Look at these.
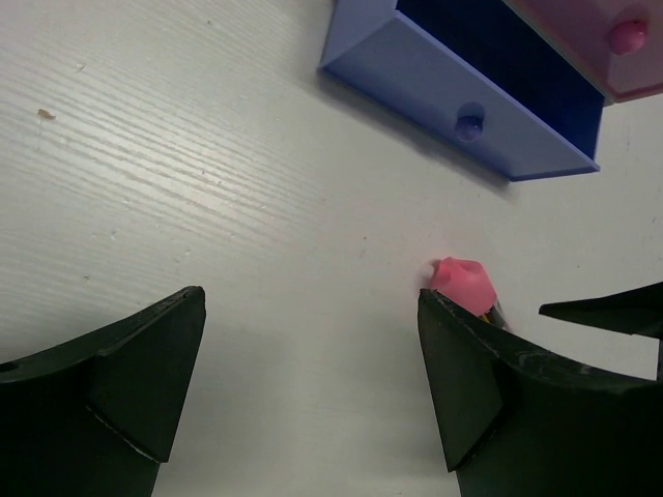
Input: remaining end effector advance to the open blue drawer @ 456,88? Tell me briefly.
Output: 16.0 centimeters along the approach axis.
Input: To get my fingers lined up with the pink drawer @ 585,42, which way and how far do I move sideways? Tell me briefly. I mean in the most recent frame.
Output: Something like 17.9 centimeters to the right.
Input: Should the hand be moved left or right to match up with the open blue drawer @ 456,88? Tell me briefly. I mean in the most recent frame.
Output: Should be right.
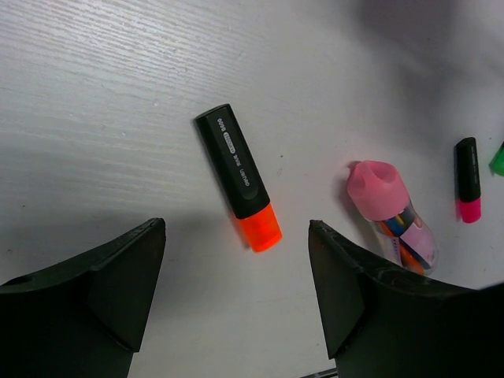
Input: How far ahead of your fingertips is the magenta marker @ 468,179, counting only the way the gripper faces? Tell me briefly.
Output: 15.1 centimeters forward.
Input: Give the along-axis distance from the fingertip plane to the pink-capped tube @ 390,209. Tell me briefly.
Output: About 6.4 centimeters.
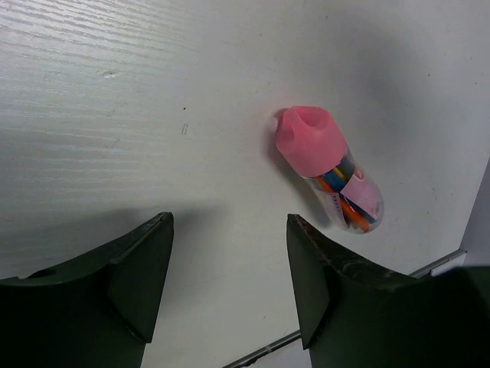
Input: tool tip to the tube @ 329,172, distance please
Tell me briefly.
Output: About 9.9 centimeters.
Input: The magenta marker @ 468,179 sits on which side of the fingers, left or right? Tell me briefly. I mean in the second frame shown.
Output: Right, as far as I can tell.
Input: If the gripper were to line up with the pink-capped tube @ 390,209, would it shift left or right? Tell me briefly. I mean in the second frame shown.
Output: Right!
